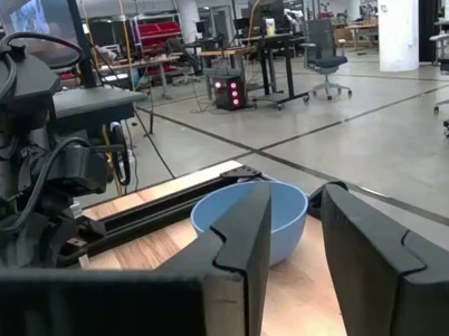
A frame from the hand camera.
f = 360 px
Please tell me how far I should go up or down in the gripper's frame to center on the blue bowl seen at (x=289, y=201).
down 19.9 centimeters
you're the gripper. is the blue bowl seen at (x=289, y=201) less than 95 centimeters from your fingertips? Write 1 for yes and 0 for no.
1
